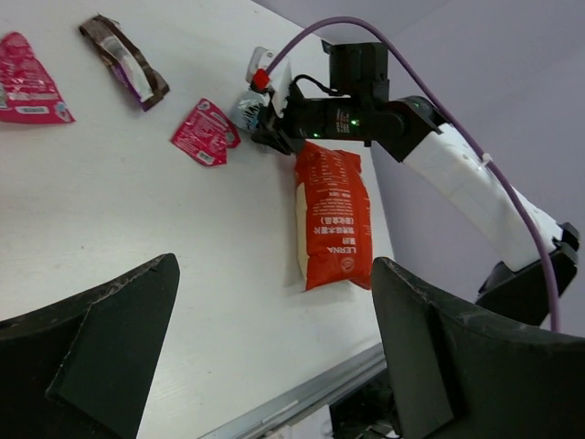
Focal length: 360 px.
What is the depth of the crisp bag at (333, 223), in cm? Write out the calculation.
True size ≈ 22.3 cm
Opposite edges: (331, 150), (336, 281)
Size in the image = √((336 - 331)² + (281 - 150)²) = 131 px
Distance from the camera = focal length · true size / size in the image = 360 · 22.3 / 131 = 61.3 cm
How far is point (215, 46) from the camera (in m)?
0.591
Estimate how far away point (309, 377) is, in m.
0.583
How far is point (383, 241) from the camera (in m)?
0.836
